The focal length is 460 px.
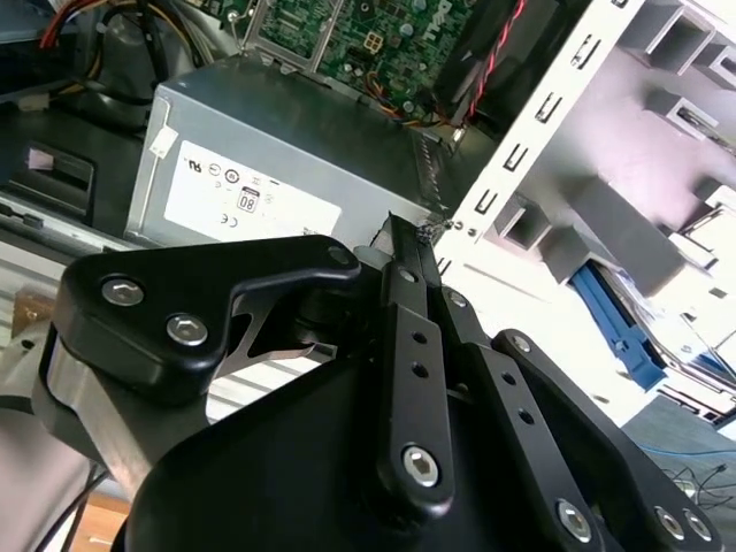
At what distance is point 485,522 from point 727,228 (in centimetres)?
41.0

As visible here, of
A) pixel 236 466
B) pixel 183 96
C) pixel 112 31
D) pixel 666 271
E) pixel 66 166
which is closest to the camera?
pixel 236 466

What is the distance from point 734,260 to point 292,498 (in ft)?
1.571

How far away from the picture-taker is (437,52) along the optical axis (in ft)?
0.997

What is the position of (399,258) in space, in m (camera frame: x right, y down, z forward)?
(0.010, -0.005, 0.134)

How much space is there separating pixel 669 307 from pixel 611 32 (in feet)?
0.541

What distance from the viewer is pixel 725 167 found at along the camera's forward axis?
0.349 meters

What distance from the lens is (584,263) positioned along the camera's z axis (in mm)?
361

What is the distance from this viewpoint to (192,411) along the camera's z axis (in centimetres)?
7.4

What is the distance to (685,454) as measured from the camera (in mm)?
1760

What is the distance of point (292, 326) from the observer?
109 mm

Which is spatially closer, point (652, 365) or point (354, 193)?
point (354, 193)

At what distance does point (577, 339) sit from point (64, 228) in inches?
17.25

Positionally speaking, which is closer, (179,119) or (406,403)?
(406,403)

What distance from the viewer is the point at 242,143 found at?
0.201 m

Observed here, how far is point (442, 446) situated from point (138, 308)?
0.053 meters

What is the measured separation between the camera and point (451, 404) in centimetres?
9.1

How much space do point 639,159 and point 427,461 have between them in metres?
0.368

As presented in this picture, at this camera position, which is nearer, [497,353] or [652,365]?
[497,353]

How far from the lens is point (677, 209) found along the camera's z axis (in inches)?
14.53

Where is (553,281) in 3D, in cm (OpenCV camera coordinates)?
(17.2, 0.7, 41.7)

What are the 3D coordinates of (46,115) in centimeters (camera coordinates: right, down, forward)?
(-22.0, -10.9, 30.9)

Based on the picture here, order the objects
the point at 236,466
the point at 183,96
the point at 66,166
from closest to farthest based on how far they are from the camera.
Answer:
the point at 236,466, the point at 183,96, the point at 66,166
